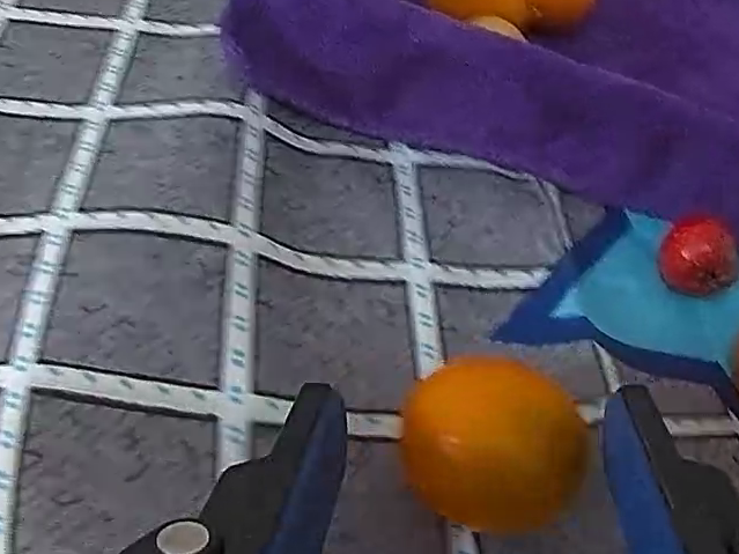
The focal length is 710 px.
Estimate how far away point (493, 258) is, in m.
0.177
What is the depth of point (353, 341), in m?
0.147
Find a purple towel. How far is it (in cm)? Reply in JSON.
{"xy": [715, 79], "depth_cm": 28.0}
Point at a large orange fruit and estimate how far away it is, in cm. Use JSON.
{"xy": [496, 443], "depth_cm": 11.2}
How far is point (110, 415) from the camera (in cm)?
11.5
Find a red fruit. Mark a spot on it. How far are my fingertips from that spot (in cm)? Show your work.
Where the fingertips would meet: at (474, 407), depth ≈ 13.1 cm
Red fruit: at (702, 256), depth ≈ 18.3 cm
Forward = object depth − fingertip depth = 18.3 − 13.1 = 5.2 cm
Right of the fingertips ≈ 6.0 cm
Down from the fingertips ≈ -2.6 cm
Straight-line distance = √(forward² + right² + down²) = √(5.2² + 6.0² + (-2.6)²) = 8.4 cm
